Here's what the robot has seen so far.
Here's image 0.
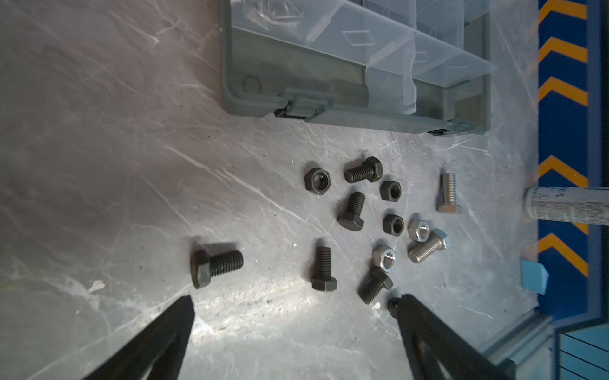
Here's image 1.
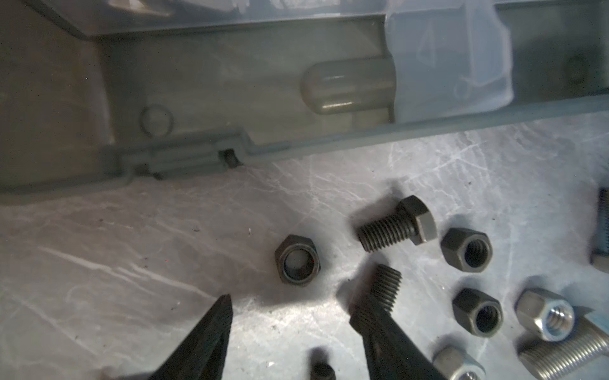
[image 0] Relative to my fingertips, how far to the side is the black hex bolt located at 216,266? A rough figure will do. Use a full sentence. The lateral move that lines the hand up with the black hex bolt located at 216,266 is 54 millimeters left.
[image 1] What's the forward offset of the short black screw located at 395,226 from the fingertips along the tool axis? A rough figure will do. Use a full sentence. Along the gripper's pointing direction, the short black screw located at 395,226 lies ahead of the fingertips by 23 millimeters.
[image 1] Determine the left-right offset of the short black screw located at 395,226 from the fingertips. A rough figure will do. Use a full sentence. The side offset from the fingertips to the short black screw located at 395,226 works out to 50 millimeters right.
